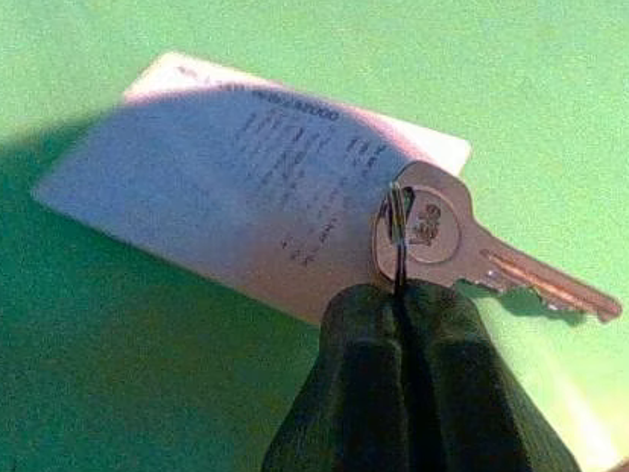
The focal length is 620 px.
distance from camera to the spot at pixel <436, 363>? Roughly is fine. Approximately 3 inches.
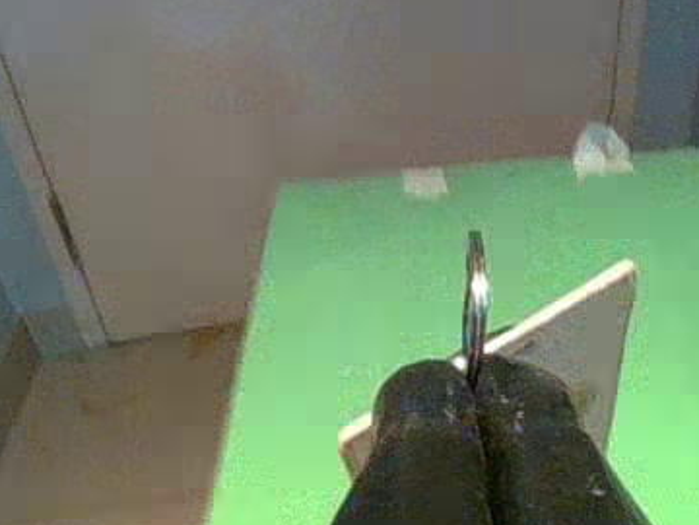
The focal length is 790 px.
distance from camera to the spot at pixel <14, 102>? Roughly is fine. Approximately 43 inches.
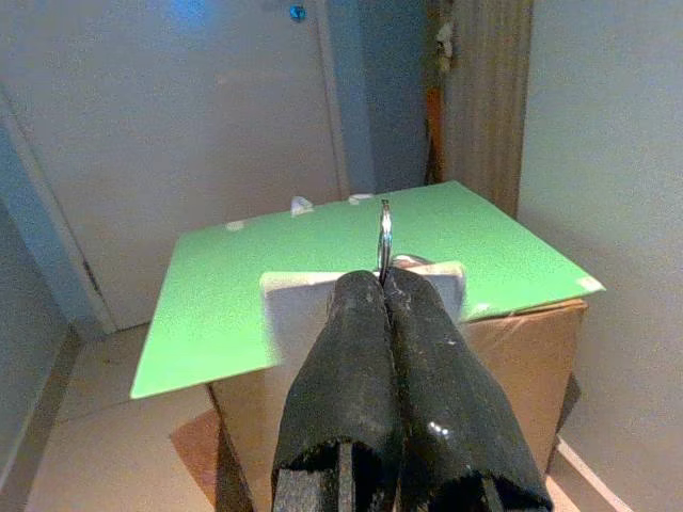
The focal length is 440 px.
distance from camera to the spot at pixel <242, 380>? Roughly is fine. Approximately 21 inches.
